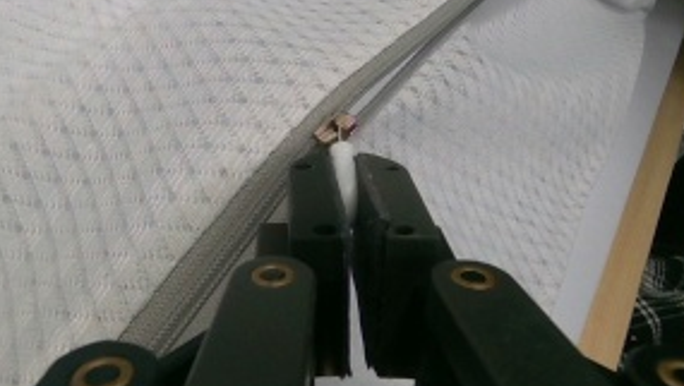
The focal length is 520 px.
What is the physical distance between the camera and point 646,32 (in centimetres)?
31.7

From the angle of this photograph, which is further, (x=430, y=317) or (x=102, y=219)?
(x=102, y=219)

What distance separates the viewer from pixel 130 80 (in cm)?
15.2

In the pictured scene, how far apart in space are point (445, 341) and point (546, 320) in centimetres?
1.3

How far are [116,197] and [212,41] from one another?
2.41 inches

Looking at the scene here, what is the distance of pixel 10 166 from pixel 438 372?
0.383 ft

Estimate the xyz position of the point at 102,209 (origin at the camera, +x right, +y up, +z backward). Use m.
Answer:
(-0.062, -0.004, -0.131)

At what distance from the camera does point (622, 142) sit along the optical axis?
10.00 inches

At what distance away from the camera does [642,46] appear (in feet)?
0.943

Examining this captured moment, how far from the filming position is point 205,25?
0.169 m

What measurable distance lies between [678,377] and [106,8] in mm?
174

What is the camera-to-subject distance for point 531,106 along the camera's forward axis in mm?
223

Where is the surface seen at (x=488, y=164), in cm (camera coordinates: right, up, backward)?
(5.5, 1.1, -20.2)

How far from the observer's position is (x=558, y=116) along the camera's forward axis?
0.229 metres

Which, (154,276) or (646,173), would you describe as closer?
(154,276)

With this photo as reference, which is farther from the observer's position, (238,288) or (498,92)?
(498,92)

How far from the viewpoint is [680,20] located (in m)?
0.341
